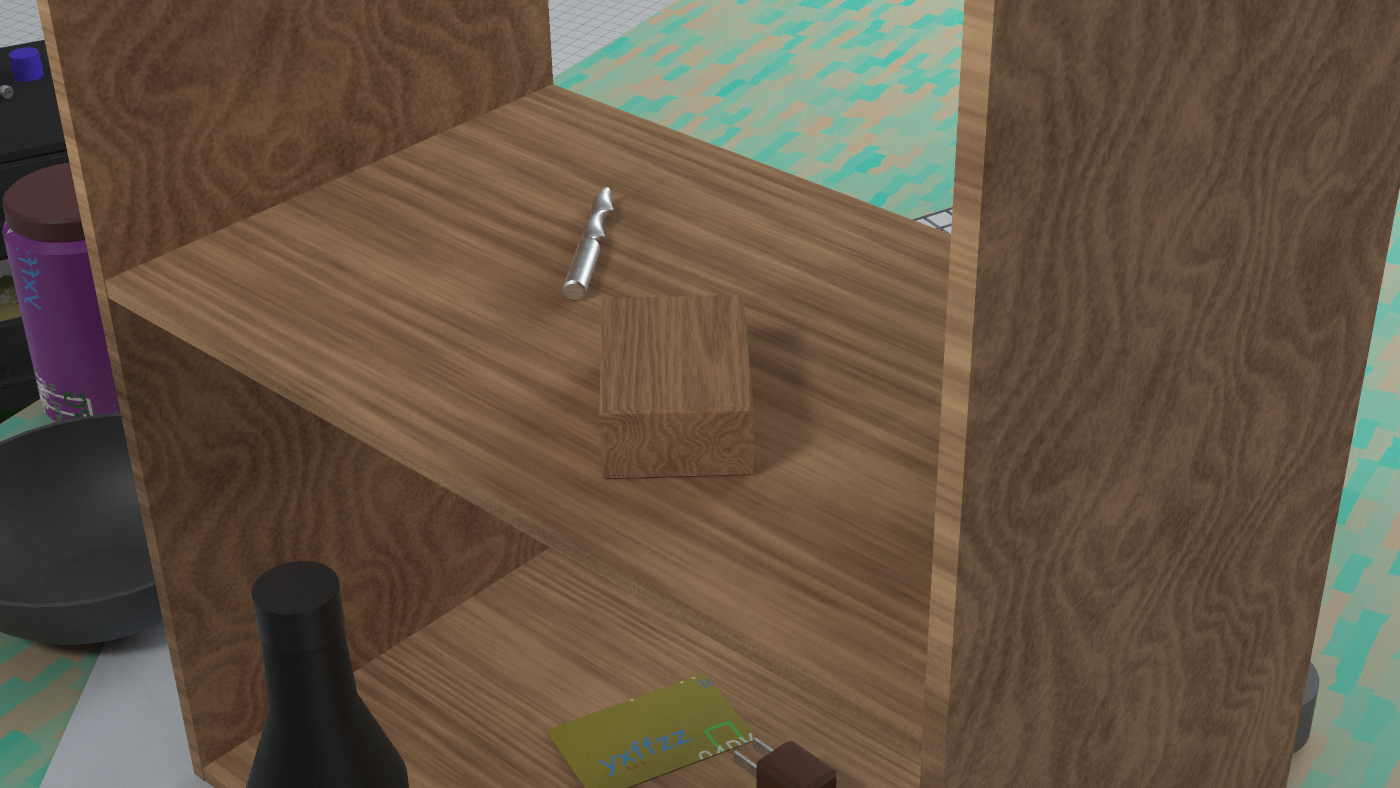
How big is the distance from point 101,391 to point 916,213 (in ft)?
1.878

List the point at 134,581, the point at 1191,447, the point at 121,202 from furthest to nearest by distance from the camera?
the point at 134,581
the point at 121,202
the point at 1191,447

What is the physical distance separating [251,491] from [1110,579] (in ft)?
1.441

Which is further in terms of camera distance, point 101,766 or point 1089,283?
point 101,766

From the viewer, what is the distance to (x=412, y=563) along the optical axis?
3.311ft

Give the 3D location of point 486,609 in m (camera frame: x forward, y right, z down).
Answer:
(1.045, -0.110, 0.111)

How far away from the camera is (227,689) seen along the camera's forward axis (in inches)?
37.10

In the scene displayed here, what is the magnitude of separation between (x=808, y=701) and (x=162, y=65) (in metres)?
0.427

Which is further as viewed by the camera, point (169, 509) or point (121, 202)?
point (169, 509)

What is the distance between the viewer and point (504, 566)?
1066mm

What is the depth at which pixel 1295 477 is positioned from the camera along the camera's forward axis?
27.81 inches

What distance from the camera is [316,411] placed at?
2.412 ft

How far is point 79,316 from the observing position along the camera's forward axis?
115.8 cm

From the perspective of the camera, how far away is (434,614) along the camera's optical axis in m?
1.036

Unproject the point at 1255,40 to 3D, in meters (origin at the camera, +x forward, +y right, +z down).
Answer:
(0.558, 0.153, -0.097)

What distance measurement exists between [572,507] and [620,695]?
334 mm

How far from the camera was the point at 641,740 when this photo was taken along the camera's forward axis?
0.959m
